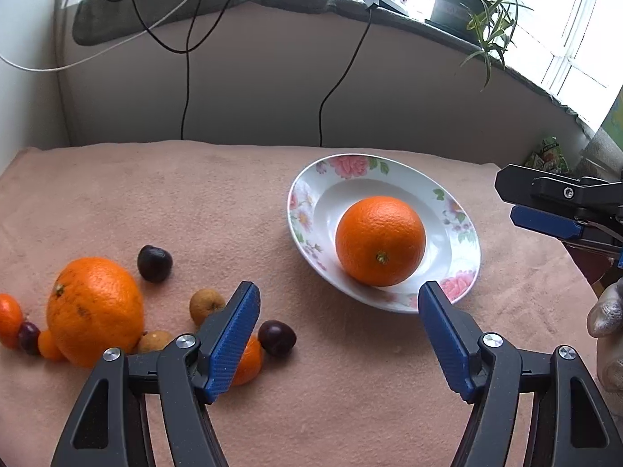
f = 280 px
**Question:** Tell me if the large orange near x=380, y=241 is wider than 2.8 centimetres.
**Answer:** Yes

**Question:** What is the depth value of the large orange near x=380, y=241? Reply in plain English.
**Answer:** The z-distance from the camera to the large orange near x=380, y=241 is 167 millimetres.

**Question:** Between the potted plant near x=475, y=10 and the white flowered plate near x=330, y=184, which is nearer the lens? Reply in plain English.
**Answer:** Looking at the white flowered plate near x=330, y=184 and the potted plant near x=475, y=10, the camera sits closer to the white flowered plate.

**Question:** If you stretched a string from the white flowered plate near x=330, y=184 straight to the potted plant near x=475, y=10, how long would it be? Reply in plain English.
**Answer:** As the crow flies, the white flowered plate near x=330, y=184 to the potted plant near x=475, y=10 is 464 millimetres.

